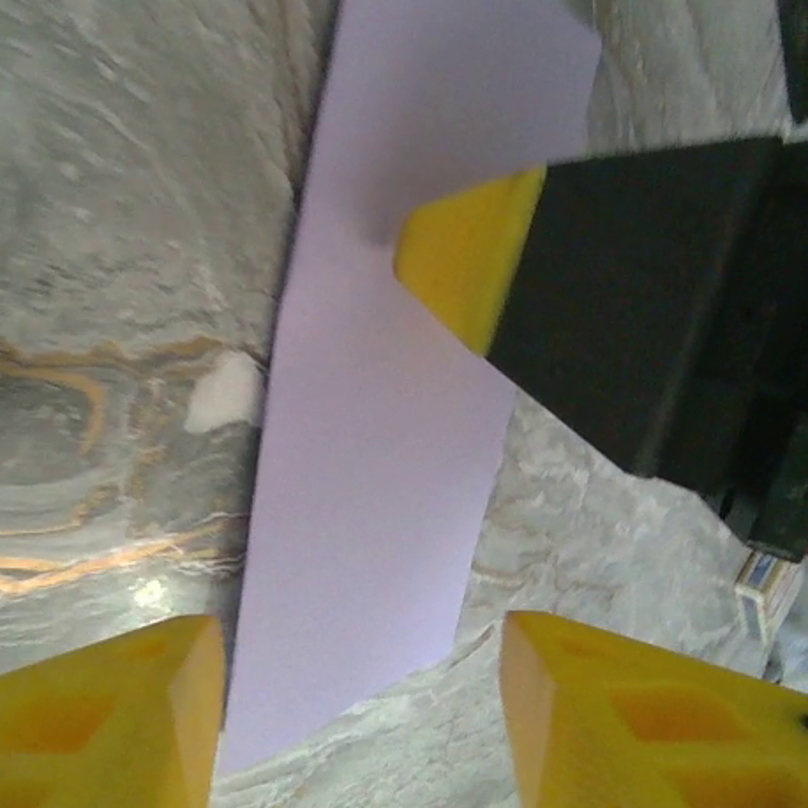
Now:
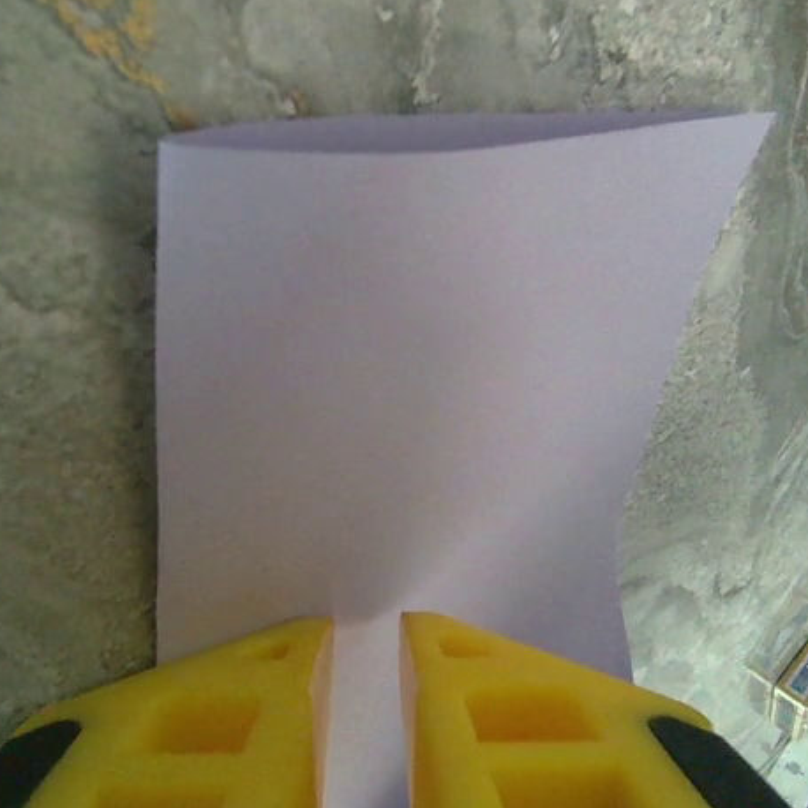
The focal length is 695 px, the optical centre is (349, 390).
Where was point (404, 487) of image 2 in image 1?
[378, 197]
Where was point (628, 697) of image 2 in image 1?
on the gripper
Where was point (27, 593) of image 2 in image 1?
[197, 184]
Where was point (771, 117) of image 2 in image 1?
[576, 11]
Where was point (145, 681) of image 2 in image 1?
on the gripper
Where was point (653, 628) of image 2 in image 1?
hidden
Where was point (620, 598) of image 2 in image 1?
hidden
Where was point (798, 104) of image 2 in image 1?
[593, 7]
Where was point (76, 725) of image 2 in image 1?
on the gripper
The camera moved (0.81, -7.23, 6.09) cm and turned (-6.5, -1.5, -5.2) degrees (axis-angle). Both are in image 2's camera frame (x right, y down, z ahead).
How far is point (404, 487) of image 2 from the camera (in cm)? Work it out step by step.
Same point in image 1: (378, 197)
Lens distortion: small
Corrected for the turn = (378, 197) rotated by (6.5, 1.5, 5.2) degrees = (420, 113)
Shift in y = 113 - 487 = -374 px
Pixels from centre = 113 - 390 = -277 px
Depth = (focal length * move down - pixels from centre * move ahead) / shift = (695 * (-7.23) - (-277) * 6.09) / (-374) = (-5024.85 - (-1686.93)) / (-374) = -3337.92 / (-374) = 8.9 cm
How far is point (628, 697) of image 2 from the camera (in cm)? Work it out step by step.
Same point in image 1: it moves with the camera, so can't triangulate
Depth ~ 6.6 cm
